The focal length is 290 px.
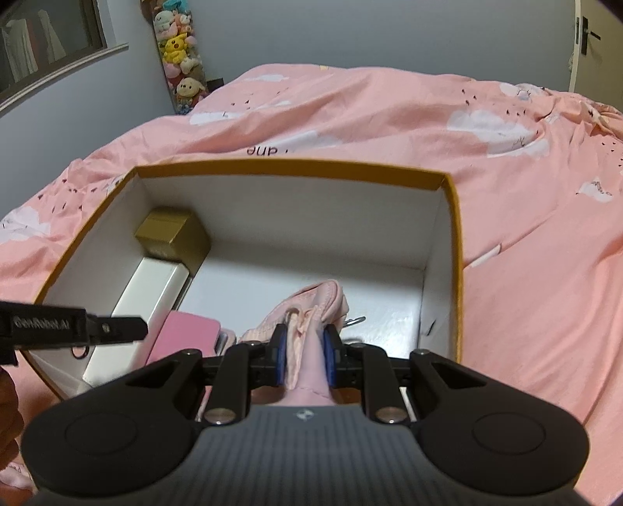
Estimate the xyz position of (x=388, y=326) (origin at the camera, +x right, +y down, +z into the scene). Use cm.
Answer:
(7.0, 5.5, 24.0)

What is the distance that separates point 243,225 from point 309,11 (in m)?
1.765

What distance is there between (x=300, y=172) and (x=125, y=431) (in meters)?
0.203

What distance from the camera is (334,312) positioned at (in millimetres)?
151

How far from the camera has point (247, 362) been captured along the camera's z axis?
0.088 m

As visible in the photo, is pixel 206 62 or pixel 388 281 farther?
pixel 206 62

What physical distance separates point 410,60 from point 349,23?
16.96 inches

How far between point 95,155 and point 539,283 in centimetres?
74.2

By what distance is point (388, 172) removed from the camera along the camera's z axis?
0.632 feet

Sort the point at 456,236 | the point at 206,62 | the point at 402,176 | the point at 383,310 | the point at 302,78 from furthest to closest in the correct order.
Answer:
the point at 206,62 > the point at 302,78 > the point at 383,310 > the point at 402,176 > the point at 456,236

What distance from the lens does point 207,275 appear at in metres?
0.300

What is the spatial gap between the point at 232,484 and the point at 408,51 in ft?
6.374

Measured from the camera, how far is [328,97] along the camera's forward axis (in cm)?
43.9

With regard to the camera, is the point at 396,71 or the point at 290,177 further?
the point at 396,71

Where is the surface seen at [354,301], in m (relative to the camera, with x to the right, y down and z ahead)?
(0.044, 0.035, 0.259)

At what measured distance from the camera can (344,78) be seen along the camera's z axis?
0.468 metres

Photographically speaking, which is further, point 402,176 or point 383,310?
point 383,310

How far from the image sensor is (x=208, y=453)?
0.138 ft

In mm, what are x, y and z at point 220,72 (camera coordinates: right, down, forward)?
(-596, -1328, 1670)

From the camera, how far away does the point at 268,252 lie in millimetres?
307

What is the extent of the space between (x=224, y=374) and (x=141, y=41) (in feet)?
7.029

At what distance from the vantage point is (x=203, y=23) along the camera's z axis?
4.463 feet

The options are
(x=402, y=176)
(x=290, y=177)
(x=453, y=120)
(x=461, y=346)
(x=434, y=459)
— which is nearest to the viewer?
(x=434, y=459)
